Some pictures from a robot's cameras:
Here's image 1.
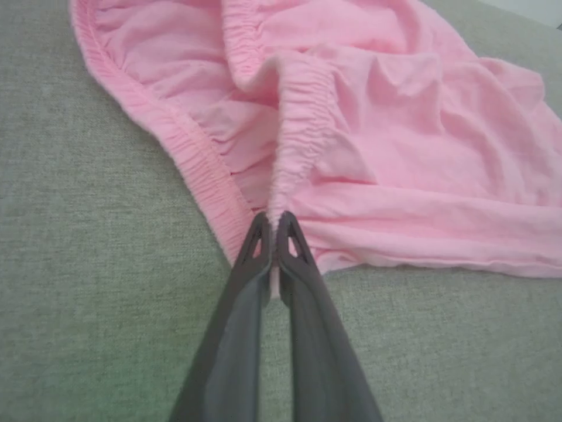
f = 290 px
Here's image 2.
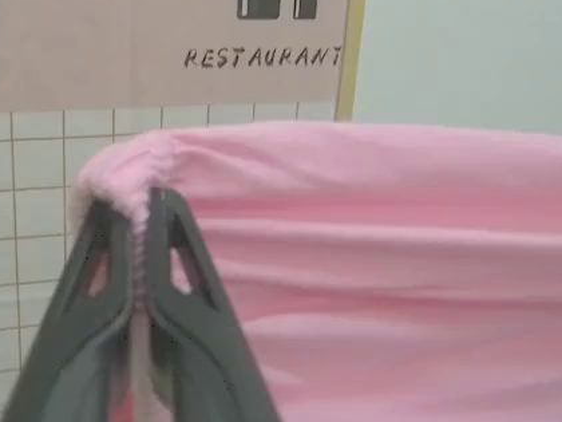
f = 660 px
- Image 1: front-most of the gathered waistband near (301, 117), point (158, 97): The gathered waistband near (301, 117)
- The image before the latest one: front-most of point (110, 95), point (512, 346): Point (110, 95)
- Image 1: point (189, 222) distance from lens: 12.7 cm
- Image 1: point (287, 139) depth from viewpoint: 11.5 cm
